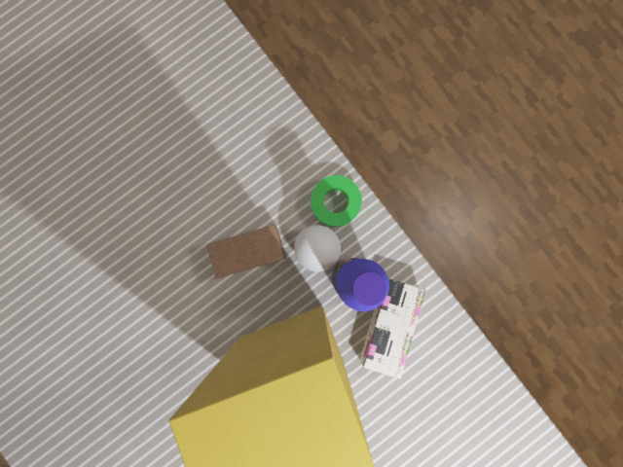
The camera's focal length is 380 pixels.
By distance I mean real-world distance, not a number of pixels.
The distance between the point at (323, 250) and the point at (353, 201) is 0.082 m.
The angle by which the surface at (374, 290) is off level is 0 deg.
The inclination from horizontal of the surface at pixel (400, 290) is 0 deg.
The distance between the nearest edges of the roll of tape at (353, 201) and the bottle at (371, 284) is 0.042 m.
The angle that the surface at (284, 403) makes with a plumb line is 90 deg.
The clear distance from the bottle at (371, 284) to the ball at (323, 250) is 0.004 m.
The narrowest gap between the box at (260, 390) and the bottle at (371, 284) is 0.025 m.
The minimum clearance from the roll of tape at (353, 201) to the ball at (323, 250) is 0.006 m.
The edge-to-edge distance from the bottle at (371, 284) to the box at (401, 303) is 0.012 m.
